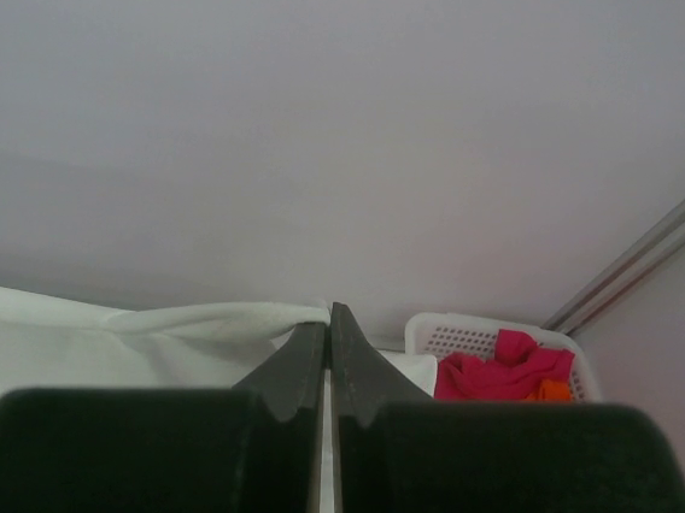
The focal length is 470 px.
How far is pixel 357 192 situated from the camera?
1.600 ft

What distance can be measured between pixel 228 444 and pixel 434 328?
624 mm

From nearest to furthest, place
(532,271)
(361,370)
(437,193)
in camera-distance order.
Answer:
(361,370) → (437,193) → (532,271)

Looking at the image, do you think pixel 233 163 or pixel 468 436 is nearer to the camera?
pixel 468 436

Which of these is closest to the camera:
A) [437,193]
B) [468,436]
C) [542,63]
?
[468,436]

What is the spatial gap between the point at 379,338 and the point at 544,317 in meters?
0.243

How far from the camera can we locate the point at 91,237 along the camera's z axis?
0.543 m

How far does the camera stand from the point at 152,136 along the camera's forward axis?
0.432m

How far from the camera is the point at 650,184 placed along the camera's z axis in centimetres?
48.5

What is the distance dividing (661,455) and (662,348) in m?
0.616

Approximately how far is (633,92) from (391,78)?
206 millimetres

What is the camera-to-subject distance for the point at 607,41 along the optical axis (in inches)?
14.50

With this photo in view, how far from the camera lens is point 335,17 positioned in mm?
352

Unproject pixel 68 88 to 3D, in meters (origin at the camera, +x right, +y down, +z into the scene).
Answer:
(-0.235, -0.144, 0.393)

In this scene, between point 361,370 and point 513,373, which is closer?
point 361,370

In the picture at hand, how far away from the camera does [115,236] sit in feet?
1.775

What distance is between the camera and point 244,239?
54.5cm

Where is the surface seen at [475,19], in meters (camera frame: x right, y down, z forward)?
(0.100, -0.177, 0.354)

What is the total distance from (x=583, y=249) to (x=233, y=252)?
0.420 m

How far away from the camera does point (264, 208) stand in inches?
19.99

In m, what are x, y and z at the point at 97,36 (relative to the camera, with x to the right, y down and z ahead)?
(-0.191, -0.172, 0.359)

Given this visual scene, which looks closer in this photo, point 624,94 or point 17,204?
point 624,94

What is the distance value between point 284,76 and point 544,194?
0.292 m
